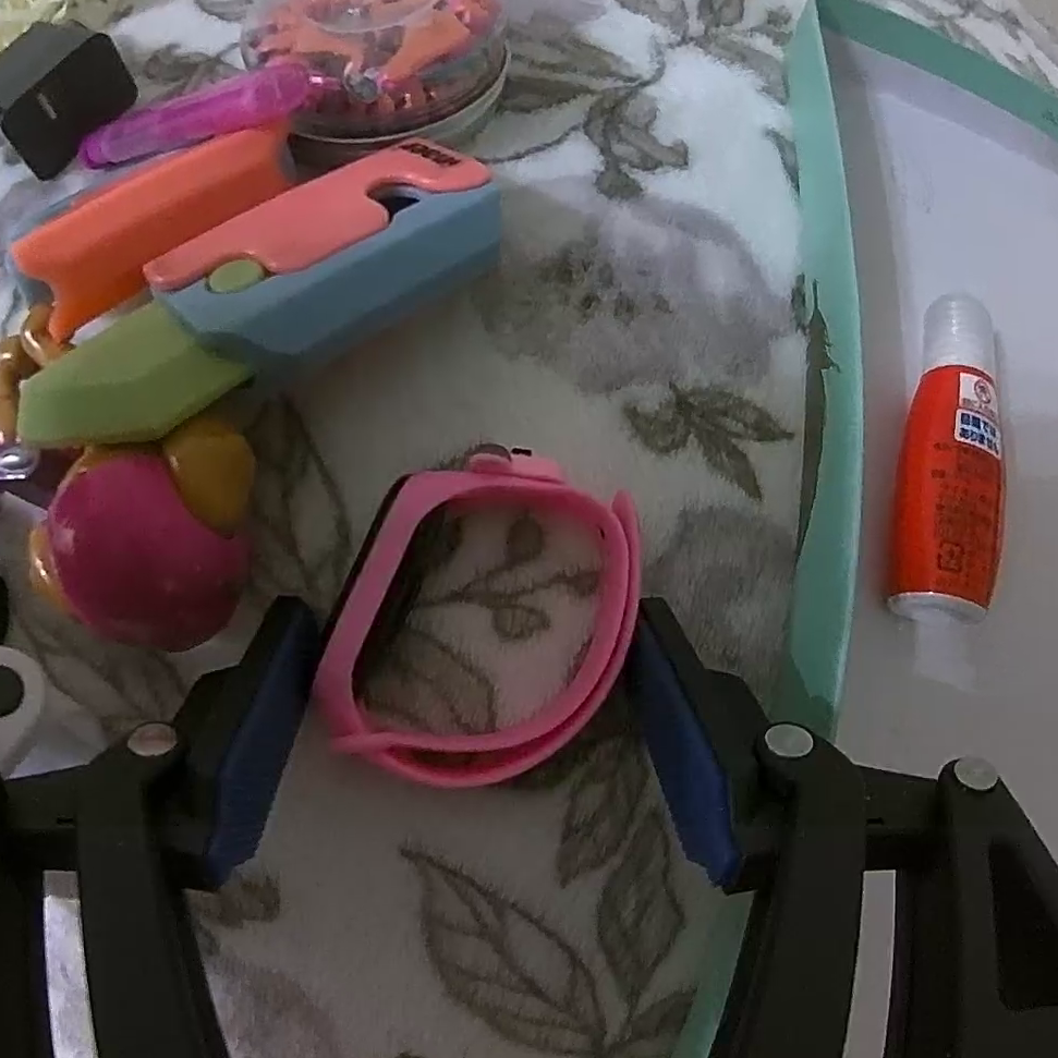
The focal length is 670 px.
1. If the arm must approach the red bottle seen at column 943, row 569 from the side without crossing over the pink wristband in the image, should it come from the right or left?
right
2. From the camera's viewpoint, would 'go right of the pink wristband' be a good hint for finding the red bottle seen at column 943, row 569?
yes
